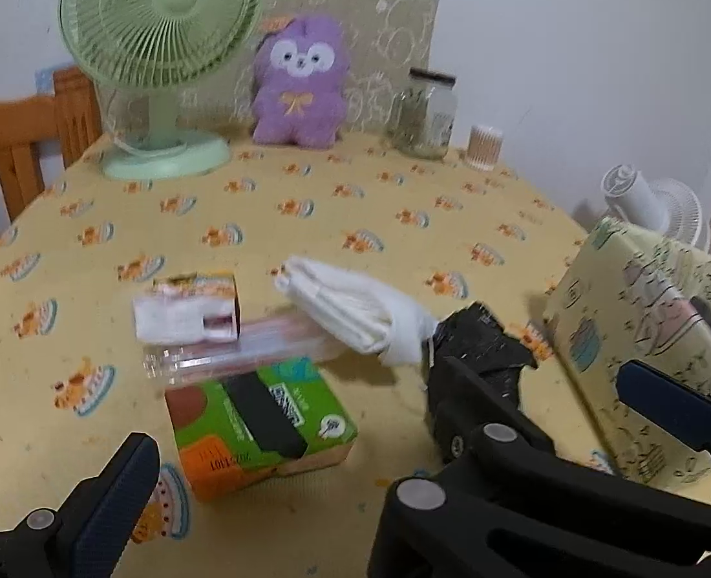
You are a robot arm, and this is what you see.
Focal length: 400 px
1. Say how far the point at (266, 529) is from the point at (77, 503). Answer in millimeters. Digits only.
95
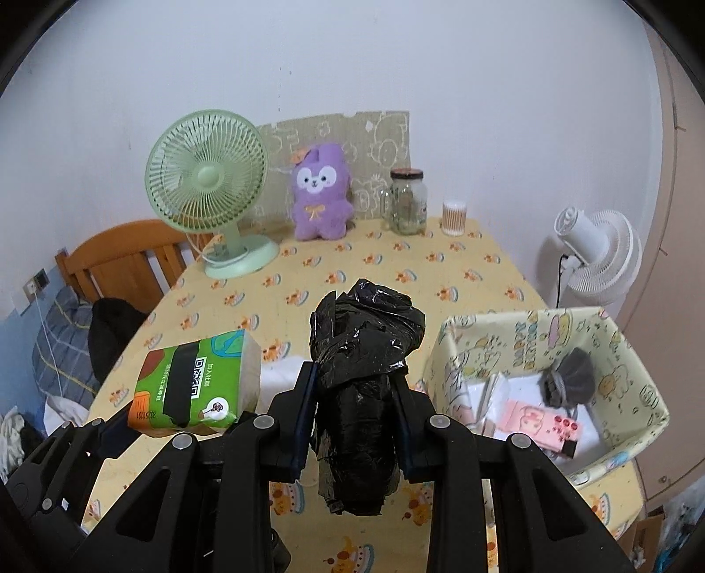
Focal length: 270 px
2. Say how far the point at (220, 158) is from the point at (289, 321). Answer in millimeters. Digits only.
282
